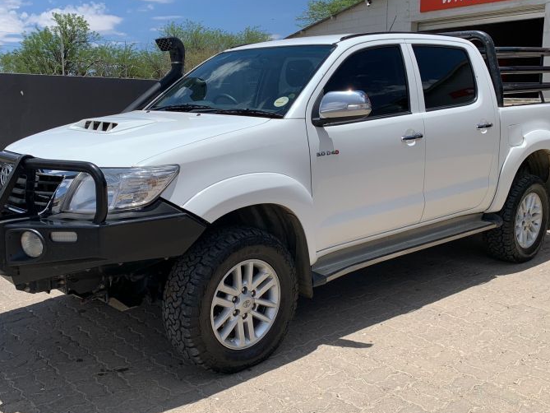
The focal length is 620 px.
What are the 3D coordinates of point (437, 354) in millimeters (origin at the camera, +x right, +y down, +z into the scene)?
(1006, 918, 3857)

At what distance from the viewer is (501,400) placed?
10.9 feet

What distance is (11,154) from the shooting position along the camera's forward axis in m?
3.63

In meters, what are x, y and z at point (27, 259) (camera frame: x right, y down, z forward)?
(-1.22, 0.26, 3.03)

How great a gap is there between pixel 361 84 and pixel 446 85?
3.23 feet

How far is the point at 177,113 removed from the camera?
4239 millimetres

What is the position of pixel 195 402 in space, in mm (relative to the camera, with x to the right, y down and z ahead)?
(-427, 1049, 3308)

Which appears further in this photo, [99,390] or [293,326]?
[293,326]

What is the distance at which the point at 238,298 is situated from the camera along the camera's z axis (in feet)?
11.6

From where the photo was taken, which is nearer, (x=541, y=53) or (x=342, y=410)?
(x=342, y=410)

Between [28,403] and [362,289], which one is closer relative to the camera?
[28,403]

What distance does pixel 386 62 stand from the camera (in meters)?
4.49

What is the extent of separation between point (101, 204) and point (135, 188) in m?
0.21

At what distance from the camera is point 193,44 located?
44.2 meters

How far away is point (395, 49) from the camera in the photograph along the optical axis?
4.58m

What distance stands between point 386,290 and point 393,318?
0.63 meters

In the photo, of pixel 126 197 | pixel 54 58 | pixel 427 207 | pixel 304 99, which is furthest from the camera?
pixel 54 58

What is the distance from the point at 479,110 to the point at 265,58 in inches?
71.9

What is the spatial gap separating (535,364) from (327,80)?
215cm

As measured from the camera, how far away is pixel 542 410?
3.22m

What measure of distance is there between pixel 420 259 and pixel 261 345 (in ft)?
9.19

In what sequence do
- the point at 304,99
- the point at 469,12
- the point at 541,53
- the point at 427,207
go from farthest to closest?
the point at 469,12
the point at 541,53
the point at 427,207
the point at 304,99

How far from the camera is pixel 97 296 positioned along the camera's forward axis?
3.60m
